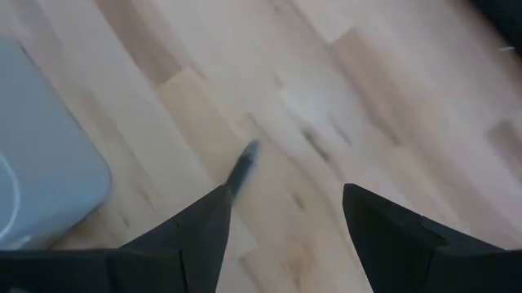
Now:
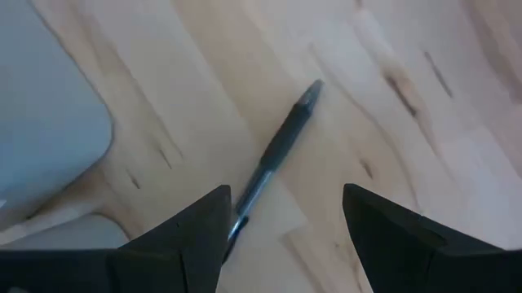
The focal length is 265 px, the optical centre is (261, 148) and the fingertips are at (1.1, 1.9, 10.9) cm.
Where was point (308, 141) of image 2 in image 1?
[253, 183]
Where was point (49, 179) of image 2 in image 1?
[60, 220]
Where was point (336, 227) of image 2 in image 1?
[282, 250]
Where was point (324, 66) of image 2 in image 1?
[259, 129]
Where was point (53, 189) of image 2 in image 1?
[61, 230]
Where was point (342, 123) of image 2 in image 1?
[276, 168]
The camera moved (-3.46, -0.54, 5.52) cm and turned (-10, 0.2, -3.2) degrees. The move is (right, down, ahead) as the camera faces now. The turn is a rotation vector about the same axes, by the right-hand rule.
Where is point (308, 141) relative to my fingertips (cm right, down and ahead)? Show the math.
In image 1: (253, 183)
Lens distortion: small
Corrected for the turn = (253, 183) rotated by (10, -0.2, 3.2) degrees = (251, 136)
Shift in x = 251 − 308 = -57 px
Pixels from centre = 251 − 261 = -10 px
Depth = (focal length × move right − pixels from centre × move ahead) / shift = (265 × (-3.46) − (-10) × 5.52) / (-57) = (-916.9 − (-55.2)) / (-57) = -861.7 / (-57) = 15.1 cm
Right of the camera = (x − centre x) × depth / focal length = (308 − 261) × 15.1 / 265 = 2.7 cm
Down from the camera = (y − centre y) × depth / focal length = (141 − 148) × 15.1 / 265 = -0.4 cm
From the fingertips = (right, down, depth) − fingertips = (2.7, -0.4, 15.1) − (1.1, 1.9, 10.9) = (1.6, -2.3, 4.2) cm
Between the fingers? no
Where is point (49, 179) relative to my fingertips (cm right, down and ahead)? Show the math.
In image 1: (60, 220)
Lens distortion: small, but there's too little parallax to triangulate reliably
Depth by eye ≈ 13.5 cm
Right of the camera ≈ -11.0 cm
Down from the camera ≈ 1.6 cm
From the fingertips = (right, down, depth) − fingertips = (-11.0, 1.6, 13.5) − (1.1, 1.9, 10.9) = (-12.1, -0.3, 2.6) cm
Between the fingers? no
